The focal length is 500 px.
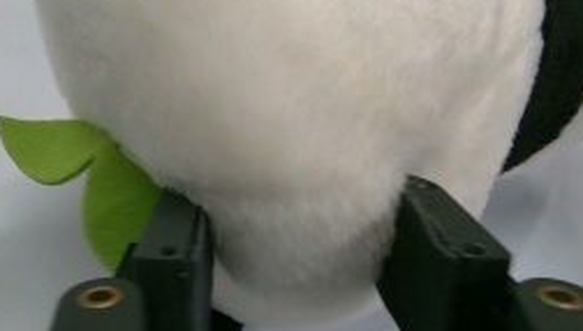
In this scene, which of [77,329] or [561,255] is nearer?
[77,329]

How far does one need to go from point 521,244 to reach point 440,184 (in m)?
0.16

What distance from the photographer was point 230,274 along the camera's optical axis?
9.4 centimetres

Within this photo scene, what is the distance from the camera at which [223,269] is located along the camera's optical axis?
0.09 m

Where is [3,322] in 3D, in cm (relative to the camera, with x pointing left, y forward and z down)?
(7.5, 12.4, 4.1)

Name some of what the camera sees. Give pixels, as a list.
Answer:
- small green leaf (77, 170)

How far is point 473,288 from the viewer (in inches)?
2.79

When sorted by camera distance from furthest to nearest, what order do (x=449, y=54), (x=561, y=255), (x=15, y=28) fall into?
1. (x=561, y=255)
2. (x=15, y=28)
3. (x=449, y=54)

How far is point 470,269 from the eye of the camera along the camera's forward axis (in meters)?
0.07

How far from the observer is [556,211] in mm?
264

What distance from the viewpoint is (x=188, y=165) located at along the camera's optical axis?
0.277ft

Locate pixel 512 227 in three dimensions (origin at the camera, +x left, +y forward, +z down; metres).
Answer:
(-0.102, 0.240, 0.029)

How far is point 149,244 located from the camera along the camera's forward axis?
0.07 m

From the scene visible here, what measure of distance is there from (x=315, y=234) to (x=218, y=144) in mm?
23

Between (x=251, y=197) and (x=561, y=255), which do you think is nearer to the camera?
(x=251, y=197)

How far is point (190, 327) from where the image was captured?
71 millimetres

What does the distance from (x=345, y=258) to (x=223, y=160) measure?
0.093 feet
